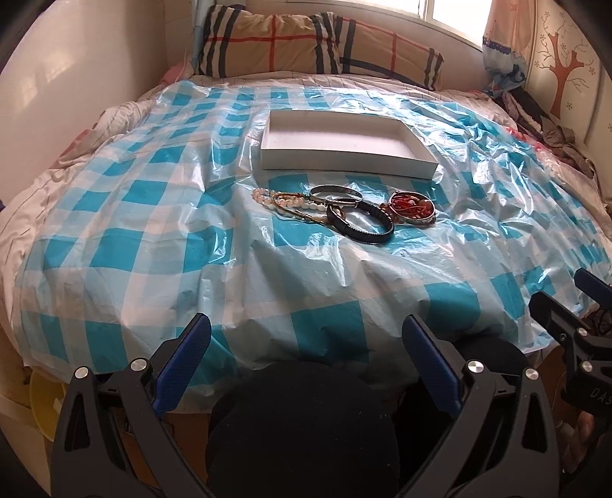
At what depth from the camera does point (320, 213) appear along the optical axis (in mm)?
274

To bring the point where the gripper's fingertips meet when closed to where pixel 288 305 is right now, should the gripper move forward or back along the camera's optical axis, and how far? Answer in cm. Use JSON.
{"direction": "forward", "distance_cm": 4.9}

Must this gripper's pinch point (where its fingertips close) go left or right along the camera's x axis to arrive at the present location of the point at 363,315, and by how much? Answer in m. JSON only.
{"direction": "right", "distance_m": 0.044}

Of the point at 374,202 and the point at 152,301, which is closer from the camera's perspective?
the point at 152,301

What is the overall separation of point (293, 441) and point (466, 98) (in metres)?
1.448

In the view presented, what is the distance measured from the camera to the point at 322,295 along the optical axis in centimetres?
17.4

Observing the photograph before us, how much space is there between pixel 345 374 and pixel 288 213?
173 mm

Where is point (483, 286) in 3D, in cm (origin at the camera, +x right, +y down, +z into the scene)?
(17.1, 3.5, 17.7)

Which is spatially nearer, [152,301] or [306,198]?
[152,301]

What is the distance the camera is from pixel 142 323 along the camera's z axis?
0.528ft

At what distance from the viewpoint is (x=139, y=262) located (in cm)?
19.8

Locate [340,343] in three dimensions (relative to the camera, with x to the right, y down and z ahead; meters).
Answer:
(0.028, 0.070, 0.167)

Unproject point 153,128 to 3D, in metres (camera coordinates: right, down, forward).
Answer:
(-0.404, -0.326, 0.475)

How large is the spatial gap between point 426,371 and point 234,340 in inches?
5.55

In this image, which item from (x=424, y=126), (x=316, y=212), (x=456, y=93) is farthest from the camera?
(x=456, y=93)

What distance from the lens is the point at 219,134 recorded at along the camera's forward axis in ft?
1.348

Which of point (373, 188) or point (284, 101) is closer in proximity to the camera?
point (373, 188)

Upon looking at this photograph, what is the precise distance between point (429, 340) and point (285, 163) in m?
0.307

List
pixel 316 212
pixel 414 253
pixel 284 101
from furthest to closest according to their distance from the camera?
pixel 284 101, pixel 316 212, pixel 414 253

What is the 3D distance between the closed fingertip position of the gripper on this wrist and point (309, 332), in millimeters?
49

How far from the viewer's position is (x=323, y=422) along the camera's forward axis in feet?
0.372

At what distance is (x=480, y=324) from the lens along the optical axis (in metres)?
0.166

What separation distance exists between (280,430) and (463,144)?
0.603 meters

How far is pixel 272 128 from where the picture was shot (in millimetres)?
431

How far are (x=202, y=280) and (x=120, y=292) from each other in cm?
8.7

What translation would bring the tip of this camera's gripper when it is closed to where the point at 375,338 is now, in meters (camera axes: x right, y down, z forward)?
(0.053, 0.031, 0.032)

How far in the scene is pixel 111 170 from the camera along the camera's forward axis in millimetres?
317
